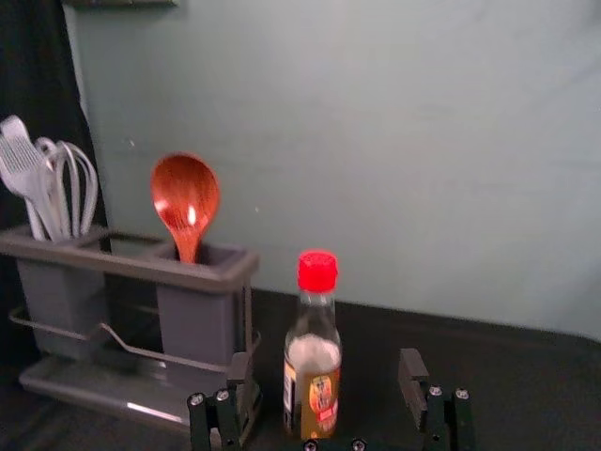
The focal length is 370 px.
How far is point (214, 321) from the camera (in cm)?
28.3
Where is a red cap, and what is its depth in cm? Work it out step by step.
Pixel: (317, 263)
Edge pixels: (317, 249), (317, 291)
Apparent size = 291 - 249 = 42 px
Real size ≈ 3.3 cm
Distance from the camera = focal length * real size / apparent size = 370 * 3.3 / 42 = 29.1 cm
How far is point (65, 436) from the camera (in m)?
0.318
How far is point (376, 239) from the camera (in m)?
0.835
